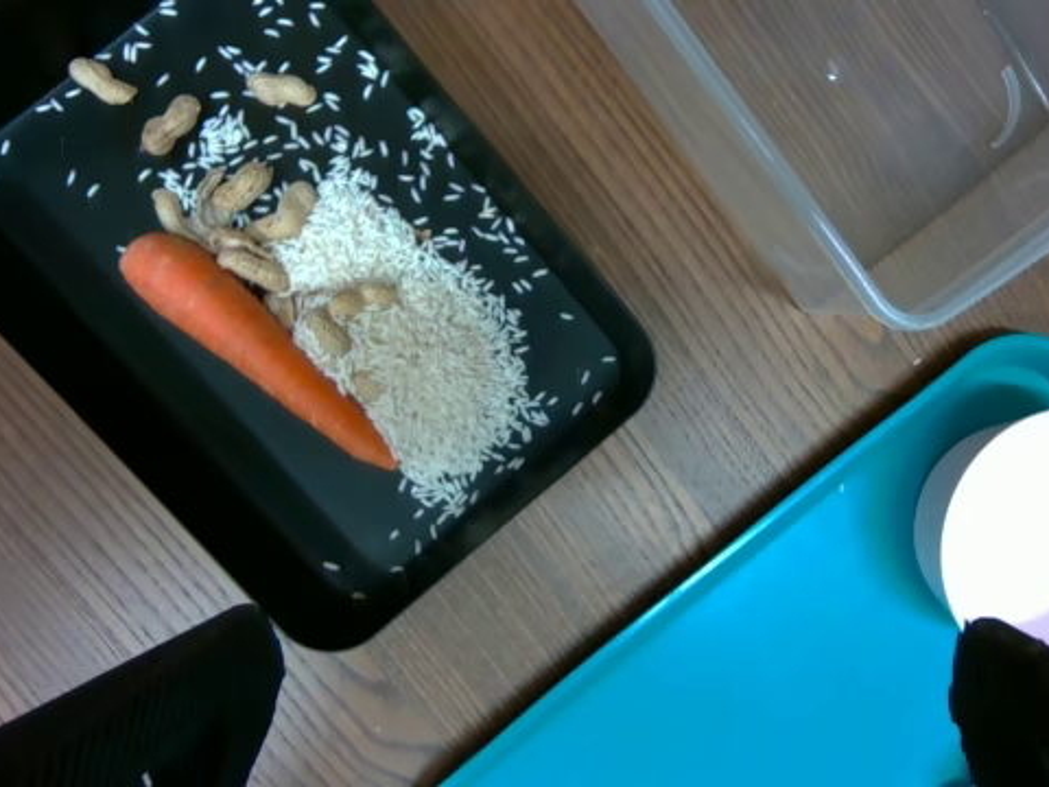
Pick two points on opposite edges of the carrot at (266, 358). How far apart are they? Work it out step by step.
True size ≈ 13.3 cm
Endpoints: (135, 241), (391, 469)
Apparent size = √((391 − 135)² + (469 − 241)²) = 343 px
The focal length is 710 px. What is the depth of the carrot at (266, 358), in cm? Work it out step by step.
Distance = focal length × true size / apparent size = 710 × 13.3 / 343 = 27.5 cm
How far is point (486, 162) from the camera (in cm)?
30.8
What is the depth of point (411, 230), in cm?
30.9
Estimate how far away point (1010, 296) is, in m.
0.343
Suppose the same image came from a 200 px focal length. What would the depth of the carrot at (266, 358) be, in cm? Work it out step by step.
Distance = focal length × true size / apparent size = 200 × 13.3 / 343 = 7.8 cm
